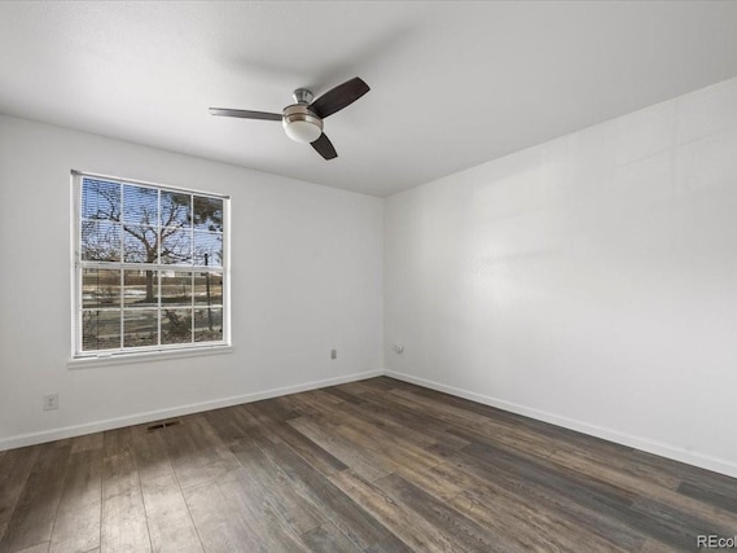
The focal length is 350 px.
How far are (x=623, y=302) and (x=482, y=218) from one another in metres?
1.54

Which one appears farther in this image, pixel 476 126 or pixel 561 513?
pixel 476 126

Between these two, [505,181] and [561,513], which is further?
[505,181]

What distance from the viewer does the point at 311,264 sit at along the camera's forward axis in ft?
14.2

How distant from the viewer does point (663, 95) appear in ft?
8.08

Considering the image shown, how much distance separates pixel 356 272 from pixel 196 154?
234 cm

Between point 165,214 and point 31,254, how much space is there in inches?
40.7

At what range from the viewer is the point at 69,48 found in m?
1.94

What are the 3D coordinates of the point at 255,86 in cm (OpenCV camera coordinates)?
(-76, -128, 232)

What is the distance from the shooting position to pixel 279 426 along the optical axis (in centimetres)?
310

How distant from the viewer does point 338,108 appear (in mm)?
2167

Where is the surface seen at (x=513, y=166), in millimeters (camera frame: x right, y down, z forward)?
(1457, -1108, 3481)

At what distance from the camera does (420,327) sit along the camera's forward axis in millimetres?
4455

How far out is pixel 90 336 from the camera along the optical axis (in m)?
3.02

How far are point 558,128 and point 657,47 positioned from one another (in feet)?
3.25

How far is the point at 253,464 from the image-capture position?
2.44 meters

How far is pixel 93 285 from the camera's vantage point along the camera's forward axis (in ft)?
9.95

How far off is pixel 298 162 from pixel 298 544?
126 inches

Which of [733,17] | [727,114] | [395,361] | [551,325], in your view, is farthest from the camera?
[395,361]

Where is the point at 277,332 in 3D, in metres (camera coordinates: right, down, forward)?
(-1.06, 0.65, 4.02)

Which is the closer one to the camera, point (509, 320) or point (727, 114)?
point (727, 114)

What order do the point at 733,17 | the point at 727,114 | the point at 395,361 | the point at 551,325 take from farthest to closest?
1. the point at 395,361
2. the point at 551,325
3. the point at 727,114
4. the point at 733,17

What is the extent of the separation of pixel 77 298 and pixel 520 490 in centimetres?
369
